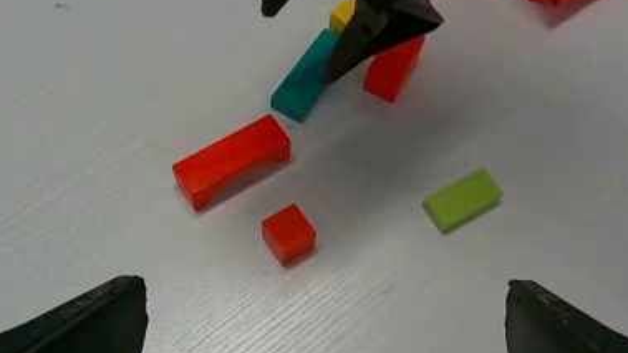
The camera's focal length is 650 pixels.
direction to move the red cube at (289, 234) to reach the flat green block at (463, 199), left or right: right
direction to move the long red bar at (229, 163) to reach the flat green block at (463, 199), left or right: right
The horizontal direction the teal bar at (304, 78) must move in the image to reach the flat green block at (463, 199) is right.
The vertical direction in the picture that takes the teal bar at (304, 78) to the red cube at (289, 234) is down.
